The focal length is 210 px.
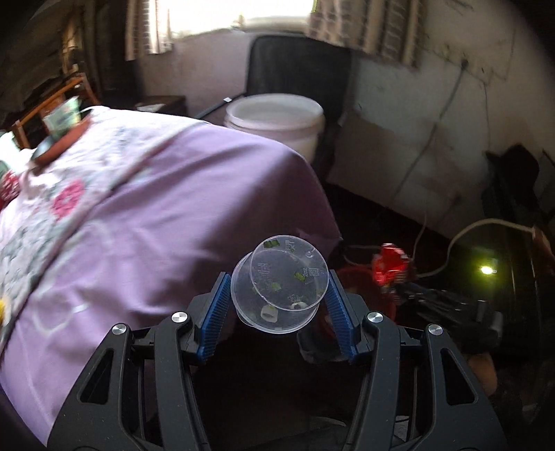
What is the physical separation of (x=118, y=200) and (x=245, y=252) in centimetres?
16.4

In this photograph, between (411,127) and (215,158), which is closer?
(215,158)

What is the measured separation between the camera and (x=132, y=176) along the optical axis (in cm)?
22.5

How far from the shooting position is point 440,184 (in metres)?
0.81

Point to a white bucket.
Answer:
(277, 117)

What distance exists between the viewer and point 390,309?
46.4cm

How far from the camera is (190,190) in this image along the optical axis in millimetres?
200

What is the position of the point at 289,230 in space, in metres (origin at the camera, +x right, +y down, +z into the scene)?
(0.015, 0.011, 0.294)

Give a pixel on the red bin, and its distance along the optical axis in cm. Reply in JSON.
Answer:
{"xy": [350, 277], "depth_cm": 55.8}

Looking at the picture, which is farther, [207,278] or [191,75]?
[191,75]

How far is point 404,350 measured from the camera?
0.199ft

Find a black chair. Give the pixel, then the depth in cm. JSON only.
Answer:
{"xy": [298, 69], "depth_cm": 66.7}

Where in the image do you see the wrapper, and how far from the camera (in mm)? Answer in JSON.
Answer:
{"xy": [390, 265], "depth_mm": 317}

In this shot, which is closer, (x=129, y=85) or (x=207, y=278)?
(x=207, y=278)

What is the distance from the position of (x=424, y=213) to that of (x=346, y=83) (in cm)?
79.6

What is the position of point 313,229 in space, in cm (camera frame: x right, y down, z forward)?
(6.2, 1.3, 37.5)

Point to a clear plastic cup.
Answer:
(281,284)

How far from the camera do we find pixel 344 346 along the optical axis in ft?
0.24

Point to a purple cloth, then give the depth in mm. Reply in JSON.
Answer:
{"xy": [156, 215], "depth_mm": 180}

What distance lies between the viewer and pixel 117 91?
1193 mm

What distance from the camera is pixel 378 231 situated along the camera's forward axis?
44.16 inches

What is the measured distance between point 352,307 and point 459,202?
3.788 ft

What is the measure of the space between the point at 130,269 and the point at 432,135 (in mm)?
1052
